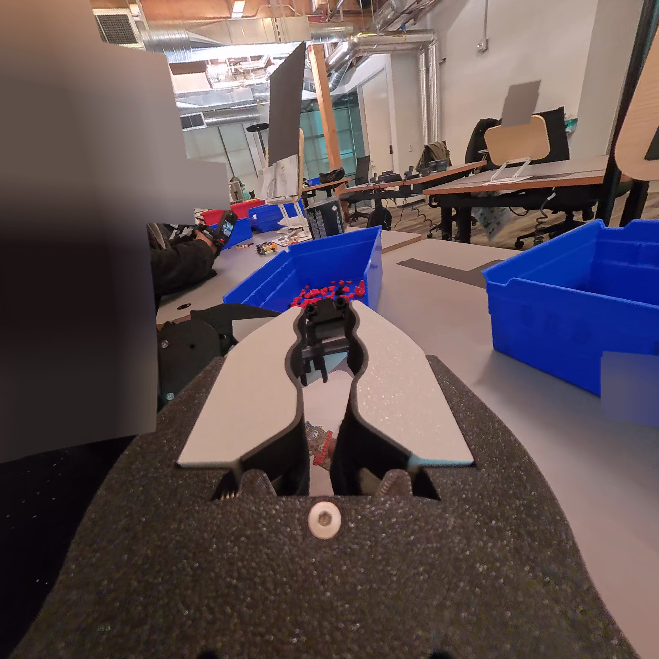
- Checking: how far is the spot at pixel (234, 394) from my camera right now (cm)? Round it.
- 8 cm.
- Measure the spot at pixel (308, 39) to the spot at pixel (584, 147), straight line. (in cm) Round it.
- 409 cm.
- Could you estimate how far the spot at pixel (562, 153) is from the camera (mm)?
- 2215 mm.
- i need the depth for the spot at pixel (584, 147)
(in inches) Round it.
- 148 in.
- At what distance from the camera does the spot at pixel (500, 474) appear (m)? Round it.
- 0.06 m.
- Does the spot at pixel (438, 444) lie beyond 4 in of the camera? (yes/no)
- No.
